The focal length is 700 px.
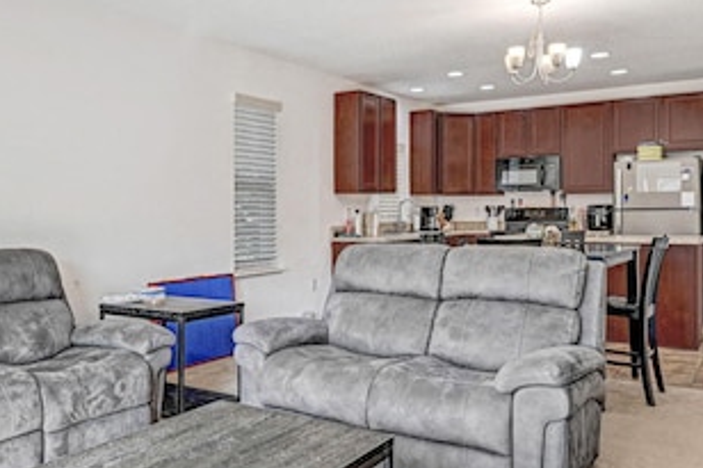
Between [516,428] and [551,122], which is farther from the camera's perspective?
[551,122]

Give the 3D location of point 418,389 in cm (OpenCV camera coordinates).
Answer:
(27, 65, 301)

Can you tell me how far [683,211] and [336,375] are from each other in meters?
5.31

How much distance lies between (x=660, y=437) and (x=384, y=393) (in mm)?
1710

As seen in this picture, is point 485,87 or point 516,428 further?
point 485,87

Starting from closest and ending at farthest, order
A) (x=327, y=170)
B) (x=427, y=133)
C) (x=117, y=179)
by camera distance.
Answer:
(x=117, y=179), (x=327, y=170), (x=427, y=133)

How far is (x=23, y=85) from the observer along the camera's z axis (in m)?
4.02

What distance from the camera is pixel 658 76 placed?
25.2 feet

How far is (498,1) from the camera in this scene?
15.6 ft

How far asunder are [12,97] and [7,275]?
1179 mm

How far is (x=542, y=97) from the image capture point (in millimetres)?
8628

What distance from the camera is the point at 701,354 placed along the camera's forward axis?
6.06 metres

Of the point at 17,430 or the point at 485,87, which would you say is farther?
the point at 485,87

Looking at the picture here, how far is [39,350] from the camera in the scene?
3.35 m

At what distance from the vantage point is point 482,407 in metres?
2.86

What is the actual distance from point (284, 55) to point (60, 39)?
7.70ft

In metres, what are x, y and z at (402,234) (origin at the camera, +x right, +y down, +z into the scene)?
(0.53, -0.01, 7.89)

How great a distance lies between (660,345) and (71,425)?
16.9 ft

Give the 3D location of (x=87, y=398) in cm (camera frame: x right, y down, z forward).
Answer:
(-119, 74, 303)

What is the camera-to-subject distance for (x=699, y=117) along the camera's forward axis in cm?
755

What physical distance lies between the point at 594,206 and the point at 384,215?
231cm

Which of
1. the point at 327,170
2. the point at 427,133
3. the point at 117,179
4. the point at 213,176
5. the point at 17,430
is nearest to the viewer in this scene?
the point at 17,430

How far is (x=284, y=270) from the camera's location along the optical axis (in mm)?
6506
